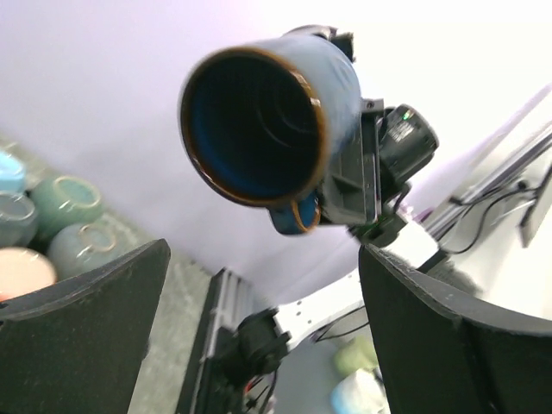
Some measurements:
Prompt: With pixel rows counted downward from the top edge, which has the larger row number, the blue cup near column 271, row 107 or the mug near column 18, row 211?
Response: the mug

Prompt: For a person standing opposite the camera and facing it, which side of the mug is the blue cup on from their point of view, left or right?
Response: left

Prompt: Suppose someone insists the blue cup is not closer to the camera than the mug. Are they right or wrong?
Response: wrong

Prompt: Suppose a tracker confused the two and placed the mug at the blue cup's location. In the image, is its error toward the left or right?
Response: right

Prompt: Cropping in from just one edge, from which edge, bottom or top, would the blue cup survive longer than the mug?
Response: bottom

